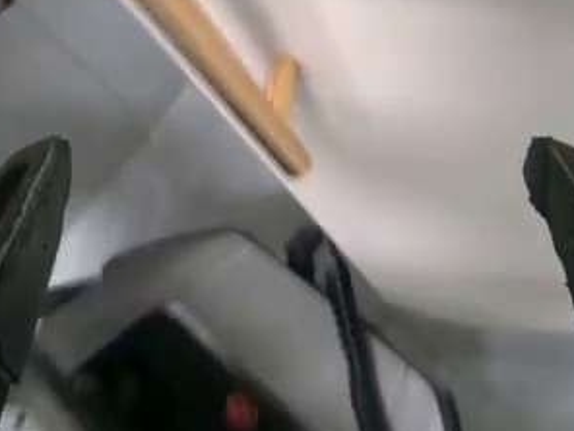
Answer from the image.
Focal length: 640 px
distance camera the spot at (16, 105)
I need it in cm. Leave out the unit. Answer: 77.0
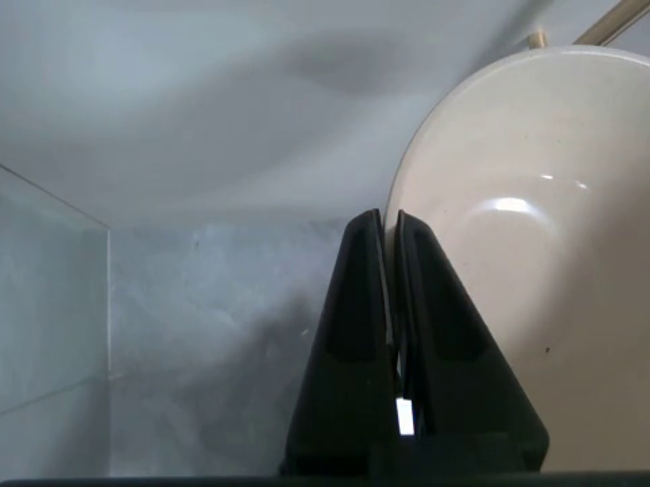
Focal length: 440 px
distance camera the spot at (497, 161)
I need it in cm. Leave out the unit. Answer: 15.5
